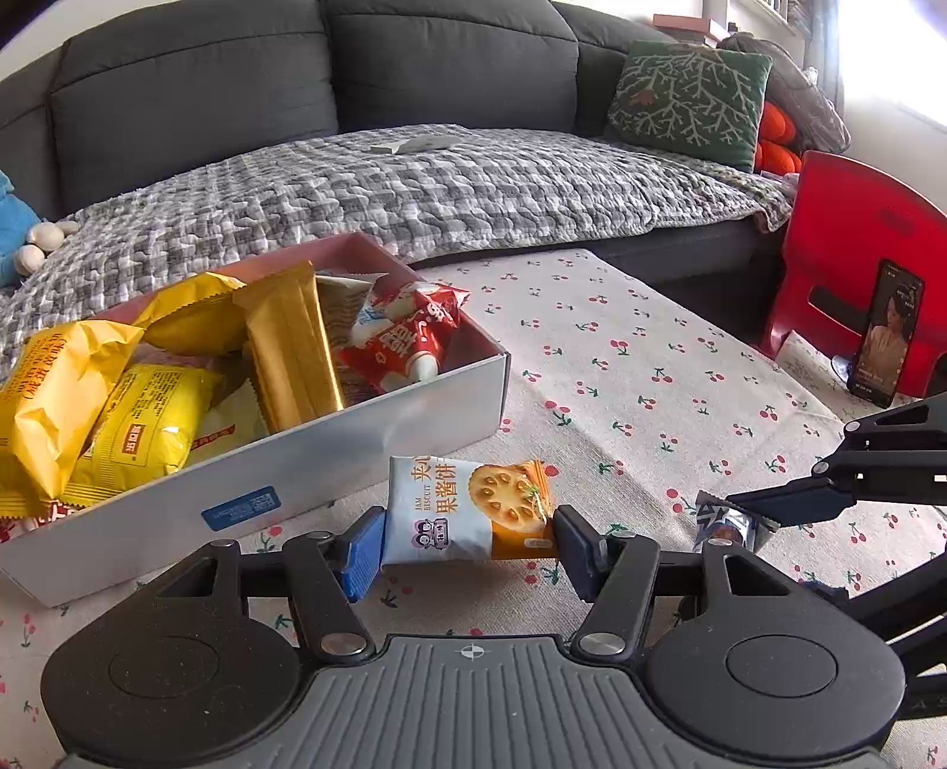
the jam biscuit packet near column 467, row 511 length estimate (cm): 5.6
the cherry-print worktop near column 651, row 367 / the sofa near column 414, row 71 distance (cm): 79.7
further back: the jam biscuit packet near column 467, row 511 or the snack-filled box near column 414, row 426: snack-filled box
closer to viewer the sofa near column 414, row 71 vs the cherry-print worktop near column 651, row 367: cherry-print worktop
